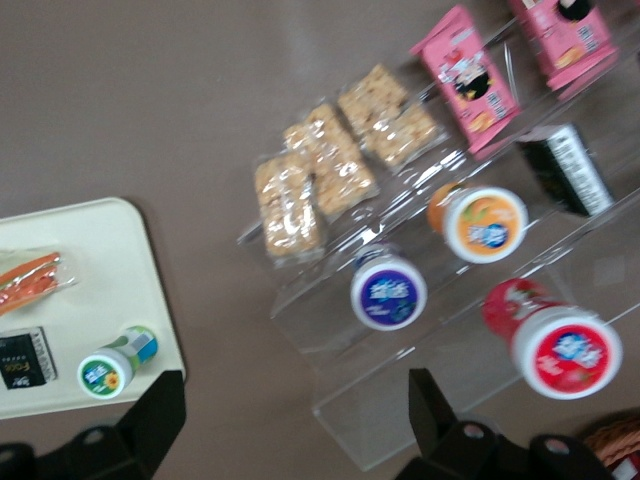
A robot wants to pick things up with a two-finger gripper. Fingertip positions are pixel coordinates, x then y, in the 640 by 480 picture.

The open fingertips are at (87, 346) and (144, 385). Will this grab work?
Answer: Yes

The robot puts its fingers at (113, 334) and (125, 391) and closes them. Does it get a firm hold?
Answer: Yes

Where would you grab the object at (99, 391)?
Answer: [[93, 341], [138, 386]]

